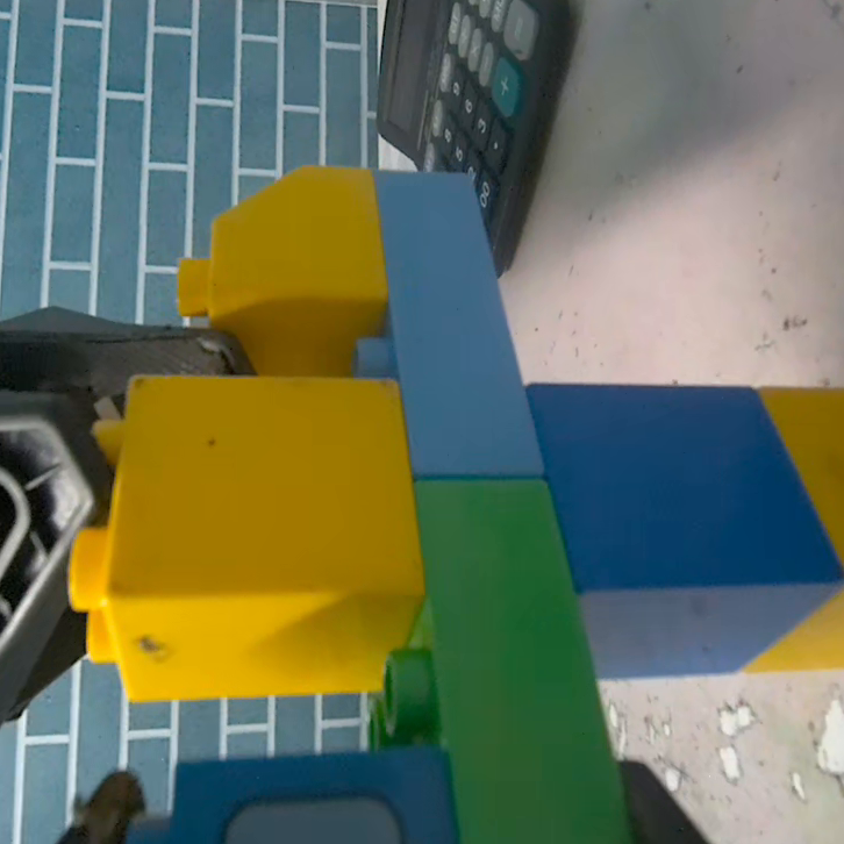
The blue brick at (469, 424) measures 0.018m across.
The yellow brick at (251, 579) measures 0.043m across.
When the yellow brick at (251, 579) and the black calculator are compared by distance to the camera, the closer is the yellow brick.
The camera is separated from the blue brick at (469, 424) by 0.112m.
